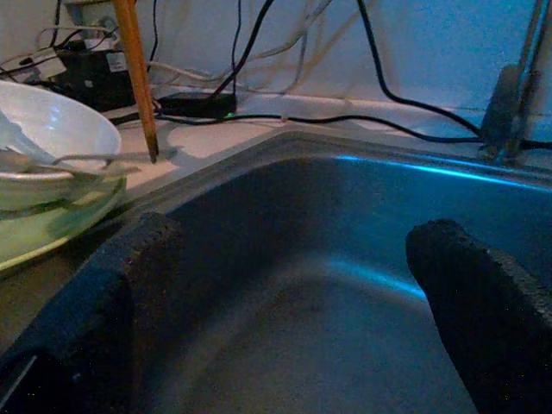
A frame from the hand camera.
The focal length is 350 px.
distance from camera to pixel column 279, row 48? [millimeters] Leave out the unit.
502
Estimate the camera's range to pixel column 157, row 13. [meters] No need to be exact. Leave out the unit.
0.62
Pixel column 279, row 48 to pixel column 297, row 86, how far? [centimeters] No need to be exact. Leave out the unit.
6
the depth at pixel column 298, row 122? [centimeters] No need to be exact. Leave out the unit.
52
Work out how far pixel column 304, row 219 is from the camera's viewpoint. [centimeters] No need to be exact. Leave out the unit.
43
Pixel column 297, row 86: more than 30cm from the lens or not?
yes
